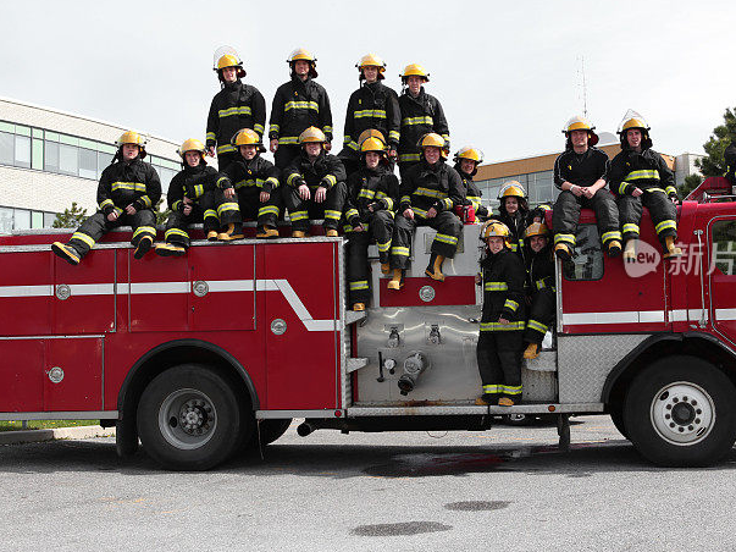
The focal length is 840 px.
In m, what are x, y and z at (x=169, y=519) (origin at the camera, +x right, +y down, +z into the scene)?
(-1.49, 1.83, 6.40)

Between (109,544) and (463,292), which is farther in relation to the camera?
(463,292)

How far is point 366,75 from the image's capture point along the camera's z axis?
10087mm

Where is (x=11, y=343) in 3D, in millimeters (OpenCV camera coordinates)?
(-3758, 713, 9051)

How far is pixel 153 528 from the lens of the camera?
6.12 metres

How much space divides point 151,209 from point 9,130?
3384 centimetres

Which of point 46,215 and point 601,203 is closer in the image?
point 601,203

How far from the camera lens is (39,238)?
9.18 metres

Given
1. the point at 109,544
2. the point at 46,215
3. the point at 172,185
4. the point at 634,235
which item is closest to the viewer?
the point at 109,544

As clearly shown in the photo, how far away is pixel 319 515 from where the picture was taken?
6.35 metres

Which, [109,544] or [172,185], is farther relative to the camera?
[172,185]

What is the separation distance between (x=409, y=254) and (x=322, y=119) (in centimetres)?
262

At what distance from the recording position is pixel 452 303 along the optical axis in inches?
329

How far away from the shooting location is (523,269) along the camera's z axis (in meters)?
8.11

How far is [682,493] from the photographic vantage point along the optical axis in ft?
21.6

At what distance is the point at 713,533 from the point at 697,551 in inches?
19.5

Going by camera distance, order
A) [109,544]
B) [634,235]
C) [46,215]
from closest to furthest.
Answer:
1. [109,544]
2. [634,235]
3. [46,215]

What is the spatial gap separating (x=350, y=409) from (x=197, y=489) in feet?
5.48

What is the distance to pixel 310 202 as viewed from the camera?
29.1 ft

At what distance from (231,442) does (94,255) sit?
243 cm

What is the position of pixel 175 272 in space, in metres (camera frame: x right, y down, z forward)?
(-1.99, -0.03, 8.75)

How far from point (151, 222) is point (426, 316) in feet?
10.1

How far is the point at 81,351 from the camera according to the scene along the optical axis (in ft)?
29.2
